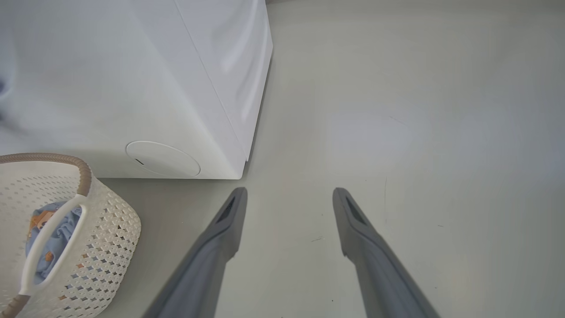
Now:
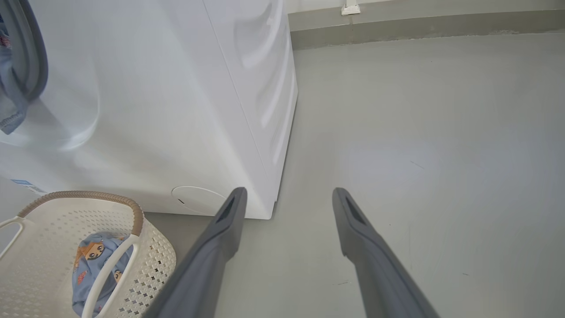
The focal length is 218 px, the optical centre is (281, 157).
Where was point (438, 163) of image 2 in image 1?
[417, 117]
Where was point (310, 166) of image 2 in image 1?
[286, 124]
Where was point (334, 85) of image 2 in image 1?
[313, 40]
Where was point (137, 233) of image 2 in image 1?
[85, 193]
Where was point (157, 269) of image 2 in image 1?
[116, 234]
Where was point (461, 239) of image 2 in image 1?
[437, 190]
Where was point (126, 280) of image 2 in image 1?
[75, 244]
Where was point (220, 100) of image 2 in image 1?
[159, 19]
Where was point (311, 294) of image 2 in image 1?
[284, 251]
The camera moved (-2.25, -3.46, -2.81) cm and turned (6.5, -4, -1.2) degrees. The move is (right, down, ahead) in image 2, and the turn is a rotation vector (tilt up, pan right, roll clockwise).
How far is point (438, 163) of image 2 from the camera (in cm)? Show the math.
In image 1: (417, 117)
Lens distortion: small
With the camera's turn undone = (417, 117) rotated by (-6.5, 4, 1.2) degrees = (438, 144)
Parallax in y = 144 − 163 = -19 px
Pixels from centre = 144 − 157 = -13 px
Depth = (focal length × move down − pixels from centre × move ahead) / parallax = (218 × (-3.46) − (-13) × (-2.81)) / (-19) = (-754.28 − 36.53) / (-19) = -790.81 / (-19) = 41.6 cm
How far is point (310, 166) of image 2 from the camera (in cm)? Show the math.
In image 1: (286, 124)
Lens distortion: small
With the camera's turn undone = (286, 124) rotated by (-6.5, 4, 1.2) degrees = (302, 149)
Parallax in y = 149 − 166 = -17 px
Pixels from centre = 149 − 157 = -8 px
Depth = (focal length × move down − pixels from centre × move ahead) / parallax = (218 × (-3.46) − (-8) × (-2.81)) / (-17) = (-754.28 − 22.48) / (-17) = -776.76 / (-17) = 45.7 cm
